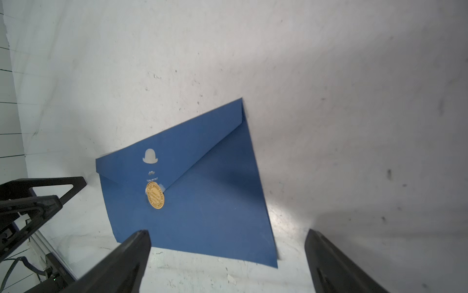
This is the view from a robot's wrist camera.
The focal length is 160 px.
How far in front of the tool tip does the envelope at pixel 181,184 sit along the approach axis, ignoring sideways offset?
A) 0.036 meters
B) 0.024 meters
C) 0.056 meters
C
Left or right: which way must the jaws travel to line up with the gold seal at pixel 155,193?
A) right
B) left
B
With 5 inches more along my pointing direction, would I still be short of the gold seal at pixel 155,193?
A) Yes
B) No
B
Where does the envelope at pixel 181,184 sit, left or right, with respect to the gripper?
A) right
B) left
B
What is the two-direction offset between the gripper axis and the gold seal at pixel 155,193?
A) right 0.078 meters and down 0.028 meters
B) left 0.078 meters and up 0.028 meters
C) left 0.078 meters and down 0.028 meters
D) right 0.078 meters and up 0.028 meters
C
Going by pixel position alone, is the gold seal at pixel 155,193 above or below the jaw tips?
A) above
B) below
A
